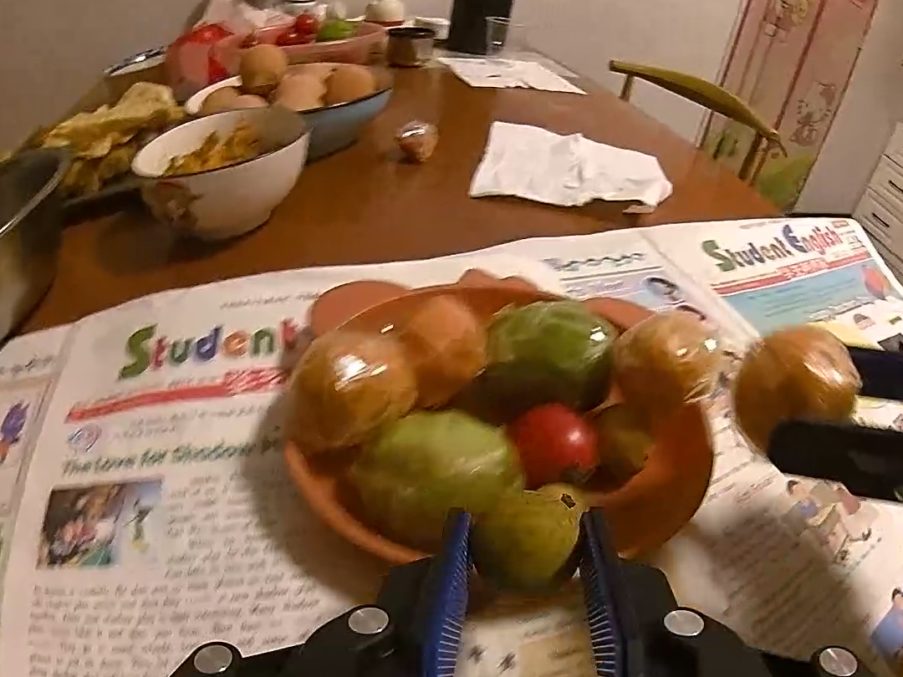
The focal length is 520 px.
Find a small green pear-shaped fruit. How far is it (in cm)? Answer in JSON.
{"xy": [526, 548], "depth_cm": 10.9}
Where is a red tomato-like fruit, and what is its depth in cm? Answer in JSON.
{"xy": [553, 444], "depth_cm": 17.4}
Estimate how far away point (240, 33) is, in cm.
44.4
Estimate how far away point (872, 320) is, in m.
0.339
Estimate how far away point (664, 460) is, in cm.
19.7
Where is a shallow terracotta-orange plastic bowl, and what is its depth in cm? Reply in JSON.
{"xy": [679, 488], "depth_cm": 18.1}
